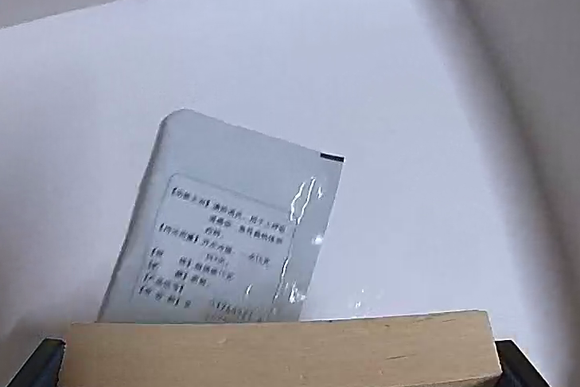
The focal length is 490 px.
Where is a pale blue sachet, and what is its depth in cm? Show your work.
Position in the image: (228, 224)
Opposite edges: (133, 210), (314, 268)
Span in the image = sqrt((314 - 133)^2 + (268 - 210)^2) = 190 px
Physical span ≈ 6.8 cm
Distance from the camera = focal length * physical span / span in the image = 490 * 6.8 / 190 = 17.5 cm
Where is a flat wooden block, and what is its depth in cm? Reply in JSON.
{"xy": [280, 360], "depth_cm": 9.9}
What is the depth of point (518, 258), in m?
0.206
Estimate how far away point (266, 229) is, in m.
0.174
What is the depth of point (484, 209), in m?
0.207
